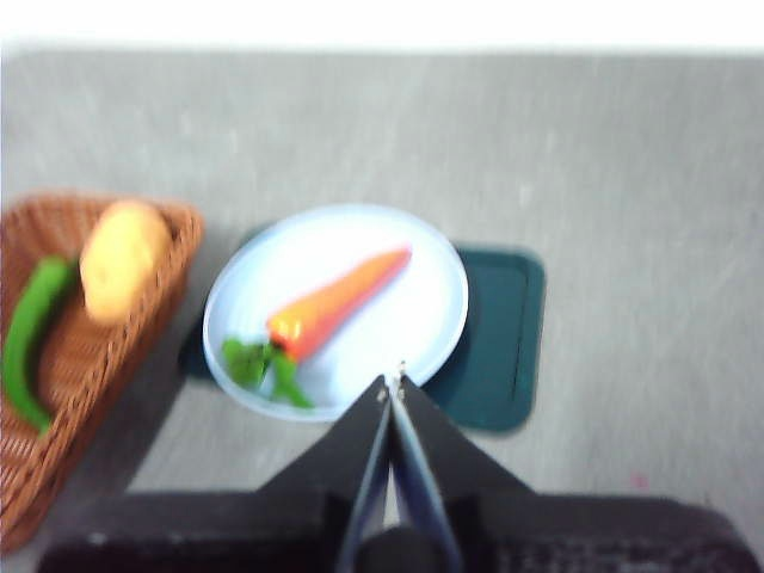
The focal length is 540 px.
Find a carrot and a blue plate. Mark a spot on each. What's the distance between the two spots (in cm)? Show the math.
Carrot: pixel (336, 302), depth ≈ 40.1 cm
Blue plate: pixel (424, 340), depth ≈ 40.4 cm
Offset across the image ≈ 7.2 cm
Depth offset = 40.4 - 40.1 = 0.3 cm
Distance = √(offset across the image² + depth offset²) = √(7.2² + 0.3²) = 7.2 cm
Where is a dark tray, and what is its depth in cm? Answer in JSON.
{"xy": [501, 346], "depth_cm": 40.1}
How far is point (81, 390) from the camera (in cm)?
34.0
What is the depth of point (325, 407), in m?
0.378
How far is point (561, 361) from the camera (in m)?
0.393
